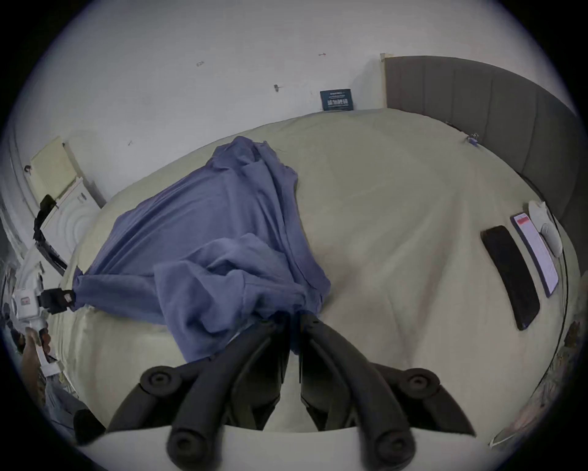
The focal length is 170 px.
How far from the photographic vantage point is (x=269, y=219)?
0.22m

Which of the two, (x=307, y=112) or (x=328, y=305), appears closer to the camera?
(x=328, y=305)

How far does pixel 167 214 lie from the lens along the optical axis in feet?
0.92

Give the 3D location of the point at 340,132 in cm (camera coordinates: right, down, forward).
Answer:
(13.0, -29.4, 42.6)

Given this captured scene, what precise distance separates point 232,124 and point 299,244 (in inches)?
35.95

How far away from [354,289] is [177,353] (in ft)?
0.65

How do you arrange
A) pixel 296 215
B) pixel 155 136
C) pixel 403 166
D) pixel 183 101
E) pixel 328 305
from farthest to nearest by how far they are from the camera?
pixel 155 136 > pixel 183 101 > pixel 403 166 > pixel 296 215 > pixel 328 305

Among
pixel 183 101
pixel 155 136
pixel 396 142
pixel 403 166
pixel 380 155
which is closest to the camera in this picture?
pixel 403 166

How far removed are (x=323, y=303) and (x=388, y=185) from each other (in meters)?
0.20

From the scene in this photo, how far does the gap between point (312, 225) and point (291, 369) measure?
15.8 cm

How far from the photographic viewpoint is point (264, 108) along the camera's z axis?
29.51 inches

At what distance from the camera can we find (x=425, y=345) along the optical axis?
0.325ft

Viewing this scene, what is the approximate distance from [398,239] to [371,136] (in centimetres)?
32.4

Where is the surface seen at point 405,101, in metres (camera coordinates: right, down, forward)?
(0.502, -0.608, 0.525)

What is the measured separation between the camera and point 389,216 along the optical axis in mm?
196

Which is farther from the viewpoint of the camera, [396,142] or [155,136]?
[155,136]

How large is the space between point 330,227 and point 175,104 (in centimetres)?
106.7

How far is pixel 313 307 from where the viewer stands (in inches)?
5.75

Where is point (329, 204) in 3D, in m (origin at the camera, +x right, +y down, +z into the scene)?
(0.047, -0.043, 0.230)

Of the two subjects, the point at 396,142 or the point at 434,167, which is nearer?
the point at 434,167

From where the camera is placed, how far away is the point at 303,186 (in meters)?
0.27

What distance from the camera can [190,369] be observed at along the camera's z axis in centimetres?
4.8

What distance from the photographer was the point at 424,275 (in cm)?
13.9
